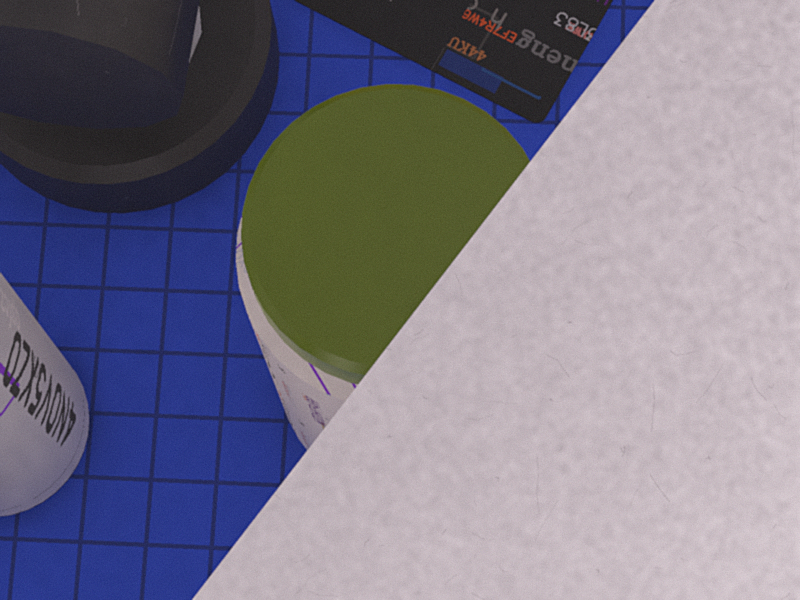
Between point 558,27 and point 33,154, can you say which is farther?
point 558,27

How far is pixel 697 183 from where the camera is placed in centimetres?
30.6

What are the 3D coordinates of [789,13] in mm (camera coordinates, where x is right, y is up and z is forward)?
(54, 40, 312)

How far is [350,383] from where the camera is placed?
1.657 feet

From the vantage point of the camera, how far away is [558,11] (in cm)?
66.1

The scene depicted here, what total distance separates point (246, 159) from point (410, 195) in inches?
6.37

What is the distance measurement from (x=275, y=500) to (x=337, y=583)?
0.046 ft

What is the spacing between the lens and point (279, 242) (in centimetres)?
49.7

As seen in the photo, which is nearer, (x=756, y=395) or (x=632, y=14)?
(x=756, y=395)

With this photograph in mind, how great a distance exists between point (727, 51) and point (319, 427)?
26.4 centimetres

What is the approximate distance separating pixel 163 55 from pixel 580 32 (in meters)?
0.157

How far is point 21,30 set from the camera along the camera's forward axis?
533 millimetres

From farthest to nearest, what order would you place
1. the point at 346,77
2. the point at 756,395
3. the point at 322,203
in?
the point at 346,77 > the point at 322,203 > the point at 756,395

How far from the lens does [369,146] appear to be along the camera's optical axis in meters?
0.502

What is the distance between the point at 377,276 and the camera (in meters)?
0.494

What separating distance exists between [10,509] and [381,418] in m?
0.336

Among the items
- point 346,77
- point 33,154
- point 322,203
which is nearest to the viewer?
point 322,203

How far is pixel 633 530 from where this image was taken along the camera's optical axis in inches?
11.57

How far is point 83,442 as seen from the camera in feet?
2.046

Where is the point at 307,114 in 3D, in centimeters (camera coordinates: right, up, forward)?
(-2.1, 4.2, 50.6)

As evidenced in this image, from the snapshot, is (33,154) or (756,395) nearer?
(756,395)

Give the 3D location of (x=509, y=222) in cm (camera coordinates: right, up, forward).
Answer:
(1.5, 1.1, 30.6)

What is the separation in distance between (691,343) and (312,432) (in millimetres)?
283
